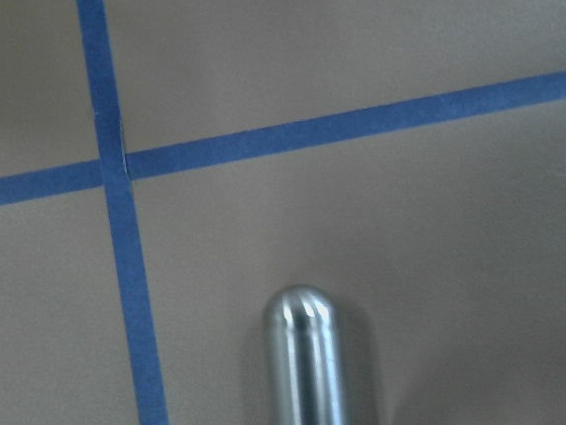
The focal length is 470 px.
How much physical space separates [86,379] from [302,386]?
7.6 cm

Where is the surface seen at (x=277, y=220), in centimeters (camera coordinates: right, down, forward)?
(-0.2, 0.3, 16.4)

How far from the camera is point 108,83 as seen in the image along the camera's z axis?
172 mm

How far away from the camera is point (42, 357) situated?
16.6cm

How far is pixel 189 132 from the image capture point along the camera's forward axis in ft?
0.554

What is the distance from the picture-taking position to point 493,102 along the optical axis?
0.533ft

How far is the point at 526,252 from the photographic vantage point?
15.8 centimetres

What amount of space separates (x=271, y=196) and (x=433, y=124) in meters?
0.062

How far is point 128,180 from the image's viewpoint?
16.9cm

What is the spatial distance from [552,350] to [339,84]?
0.117 m

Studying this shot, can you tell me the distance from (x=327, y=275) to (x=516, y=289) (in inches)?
2.53

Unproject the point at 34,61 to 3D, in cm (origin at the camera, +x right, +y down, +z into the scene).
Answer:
(-9.1, -5.6, 17.5)

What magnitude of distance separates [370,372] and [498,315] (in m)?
0.048

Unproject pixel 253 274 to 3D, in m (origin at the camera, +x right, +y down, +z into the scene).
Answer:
(-0.010, 0.021, 0.163)

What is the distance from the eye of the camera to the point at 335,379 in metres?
0.151

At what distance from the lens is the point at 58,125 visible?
0.172m

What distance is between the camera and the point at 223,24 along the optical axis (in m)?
0.171

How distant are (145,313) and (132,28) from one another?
0.337 feet
